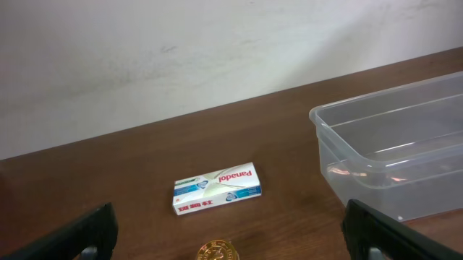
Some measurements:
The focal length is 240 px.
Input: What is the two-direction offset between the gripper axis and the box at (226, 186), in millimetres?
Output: 9 mm left / 141 mm down
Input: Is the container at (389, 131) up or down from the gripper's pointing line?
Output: down
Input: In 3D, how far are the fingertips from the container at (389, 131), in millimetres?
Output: around 328 mm
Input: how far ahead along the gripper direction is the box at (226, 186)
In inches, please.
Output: around 7.4 in
